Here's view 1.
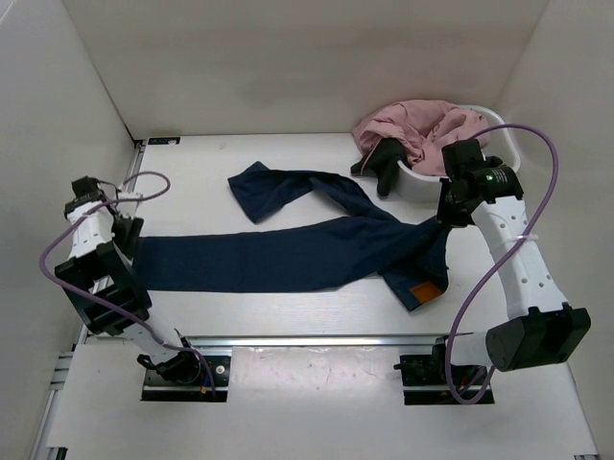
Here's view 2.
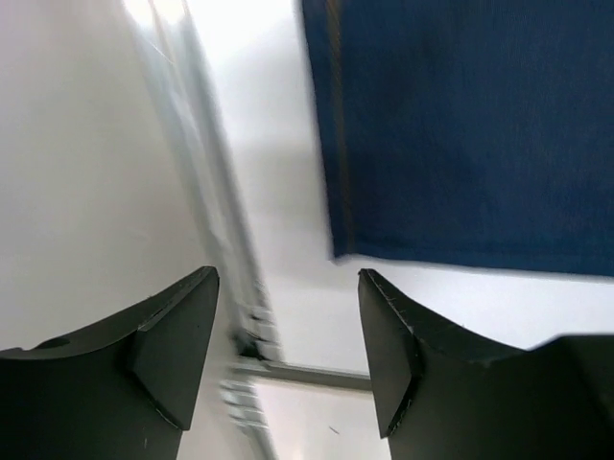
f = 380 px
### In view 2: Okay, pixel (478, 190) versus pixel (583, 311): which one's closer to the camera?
The nearer one is pixel (478, 190).

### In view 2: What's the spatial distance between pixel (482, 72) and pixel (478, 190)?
5.8 cm

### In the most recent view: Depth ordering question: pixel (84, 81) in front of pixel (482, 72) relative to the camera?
No.

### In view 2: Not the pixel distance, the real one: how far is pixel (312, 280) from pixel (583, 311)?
About 16.7 cm.

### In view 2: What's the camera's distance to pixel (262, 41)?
18.0 cm or so.

